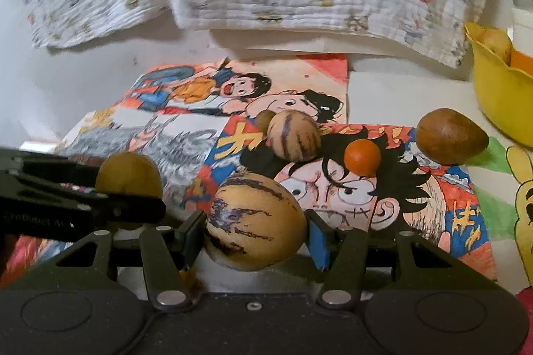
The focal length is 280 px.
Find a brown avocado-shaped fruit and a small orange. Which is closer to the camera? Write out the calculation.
Brown avocado-shaped fruit: at (447, 136), depth ~ 20.8 cm
Small orange: at (361, 155), depth ~ 23.1 cm
Comparison: 20.8 < 23.1
Closer: brown avocado-shaped fruit
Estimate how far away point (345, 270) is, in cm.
6.7
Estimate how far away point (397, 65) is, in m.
0.38
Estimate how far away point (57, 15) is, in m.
0.49
